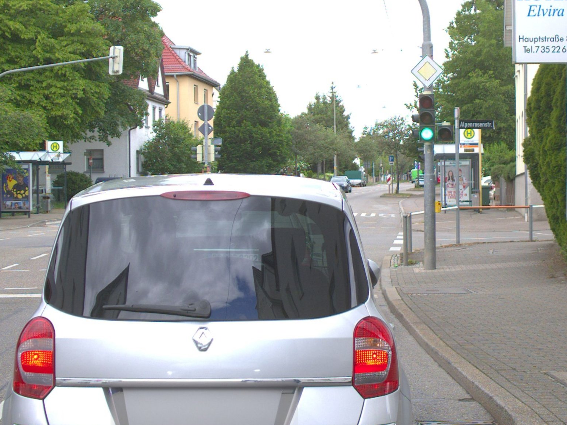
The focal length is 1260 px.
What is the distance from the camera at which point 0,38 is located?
61355 mm

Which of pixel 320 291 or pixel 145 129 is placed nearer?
pixel 320 291

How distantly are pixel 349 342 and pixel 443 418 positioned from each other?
12.5 feet

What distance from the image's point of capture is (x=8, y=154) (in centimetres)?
5023

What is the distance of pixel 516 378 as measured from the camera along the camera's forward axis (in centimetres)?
935

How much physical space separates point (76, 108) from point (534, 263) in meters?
42.9

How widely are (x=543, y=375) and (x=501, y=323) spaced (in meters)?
3.59

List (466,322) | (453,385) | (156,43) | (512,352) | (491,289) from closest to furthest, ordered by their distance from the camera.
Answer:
(453,385)
(512,352)
(466,322)
(491,289)
(156,43)

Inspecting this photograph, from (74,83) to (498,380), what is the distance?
177ft

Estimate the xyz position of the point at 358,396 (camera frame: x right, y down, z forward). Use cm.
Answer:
(28, 69, 475)

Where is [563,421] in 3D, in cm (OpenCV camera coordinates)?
(172, 128, 777)

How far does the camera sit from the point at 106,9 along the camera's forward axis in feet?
219

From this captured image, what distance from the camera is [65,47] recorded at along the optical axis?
62826 mm

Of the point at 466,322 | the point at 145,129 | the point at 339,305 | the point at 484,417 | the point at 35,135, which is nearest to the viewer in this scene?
the point at 339,305

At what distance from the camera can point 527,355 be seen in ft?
35.0

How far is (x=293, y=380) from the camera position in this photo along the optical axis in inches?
187

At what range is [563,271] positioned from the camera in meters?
19.1

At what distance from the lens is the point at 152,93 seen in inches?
2949

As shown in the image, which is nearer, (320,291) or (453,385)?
(320,291)

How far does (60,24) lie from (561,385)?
5737 centimetres

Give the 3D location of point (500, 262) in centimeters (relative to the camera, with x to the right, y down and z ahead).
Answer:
(383, 89, 2222)

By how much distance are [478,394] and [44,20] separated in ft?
186

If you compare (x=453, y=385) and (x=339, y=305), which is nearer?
(x=339, y=305)
